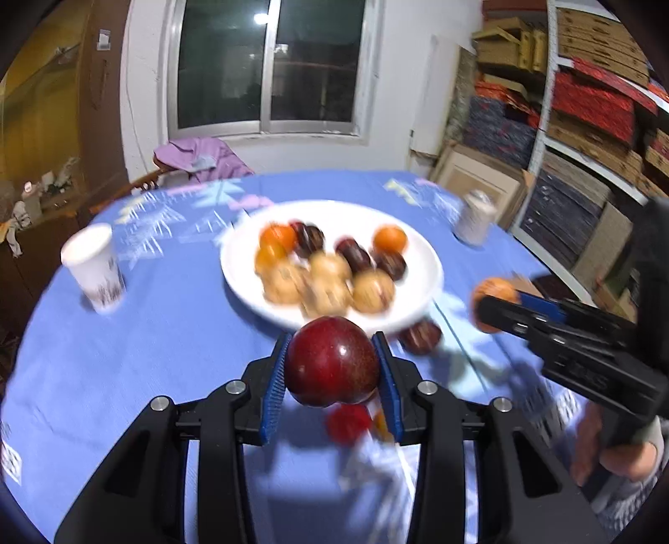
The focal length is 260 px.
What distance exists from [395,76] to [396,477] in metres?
1.640

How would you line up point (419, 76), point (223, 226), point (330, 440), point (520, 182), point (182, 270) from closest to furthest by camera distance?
1. point (330, 440)
2. point (182, 270)
3. point (223, 226)
4. point (520, 182)
5. point (419, 76)

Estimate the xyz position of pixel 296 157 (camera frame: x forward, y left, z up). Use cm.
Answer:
(131.4, 18.7, 65.3)

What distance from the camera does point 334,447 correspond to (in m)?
0.157

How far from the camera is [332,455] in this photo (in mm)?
151

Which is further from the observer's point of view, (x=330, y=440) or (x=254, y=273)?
(x=254, y=273)

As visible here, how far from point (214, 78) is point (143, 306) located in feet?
4.615

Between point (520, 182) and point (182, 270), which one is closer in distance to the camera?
point (182, 270)

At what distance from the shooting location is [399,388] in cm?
7.7

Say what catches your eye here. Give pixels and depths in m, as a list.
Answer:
- white plate (425,260): 0.311 m
- dark red plum (330,370): 0.091 m
- red tomato (349,421): 0.151 m

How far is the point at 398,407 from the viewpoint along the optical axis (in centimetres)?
7.0

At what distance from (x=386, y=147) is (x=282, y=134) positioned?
24.43 inches

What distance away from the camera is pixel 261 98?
1.133m

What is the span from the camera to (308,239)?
300 mm

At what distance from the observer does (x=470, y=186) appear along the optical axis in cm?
121.7

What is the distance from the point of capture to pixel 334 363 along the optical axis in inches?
3.65

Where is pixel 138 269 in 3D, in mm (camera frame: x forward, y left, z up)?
(281, 263, 9)

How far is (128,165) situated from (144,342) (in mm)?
1371
